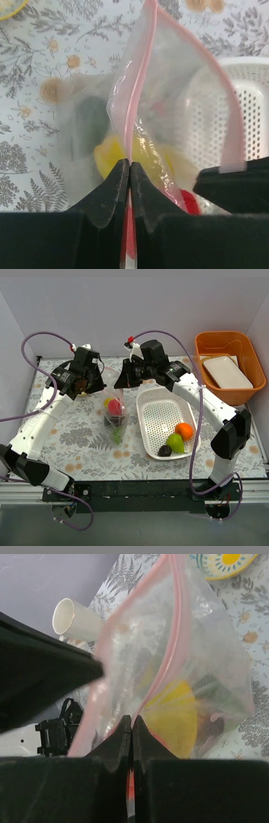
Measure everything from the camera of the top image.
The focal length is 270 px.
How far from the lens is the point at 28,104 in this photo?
397 mm

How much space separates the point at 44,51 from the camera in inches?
15.64

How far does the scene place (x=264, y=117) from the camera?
51.3cm

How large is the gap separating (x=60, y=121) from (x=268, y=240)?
0.404 meters

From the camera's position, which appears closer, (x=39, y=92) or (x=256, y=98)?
(x=39, y=92)

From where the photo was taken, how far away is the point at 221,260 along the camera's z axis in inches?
1.20

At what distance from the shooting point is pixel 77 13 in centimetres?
40.6

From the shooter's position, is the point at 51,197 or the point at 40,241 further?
the point at 51,197

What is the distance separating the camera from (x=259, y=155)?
1.705 ft

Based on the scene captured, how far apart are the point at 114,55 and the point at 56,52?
0.090 meters

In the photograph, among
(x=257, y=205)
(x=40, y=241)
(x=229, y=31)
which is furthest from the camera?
(x=229, y=31)

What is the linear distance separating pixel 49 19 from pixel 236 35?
1.079 feet

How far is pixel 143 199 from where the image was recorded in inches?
3.50

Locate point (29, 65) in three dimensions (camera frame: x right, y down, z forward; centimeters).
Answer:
(-15.7, -10.4, 39.3)

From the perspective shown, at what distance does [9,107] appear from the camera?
39.0cm

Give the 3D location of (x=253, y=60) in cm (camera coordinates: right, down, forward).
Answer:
(17.8, -11.1, 39.8)

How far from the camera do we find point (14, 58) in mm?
387

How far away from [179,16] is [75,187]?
1.101ft

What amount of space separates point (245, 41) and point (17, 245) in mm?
546

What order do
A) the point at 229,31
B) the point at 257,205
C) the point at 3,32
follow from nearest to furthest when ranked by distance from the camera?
the point at 257,205, the point at 3,32, the point at 229,31

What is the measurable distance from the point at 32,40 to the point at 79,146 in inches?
6.86

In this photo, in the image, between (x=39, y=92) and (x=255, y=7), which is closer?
(x=39, y=92)

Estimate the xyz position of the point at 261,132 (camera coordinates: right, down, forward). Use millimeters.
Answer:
(245, -5, 516)
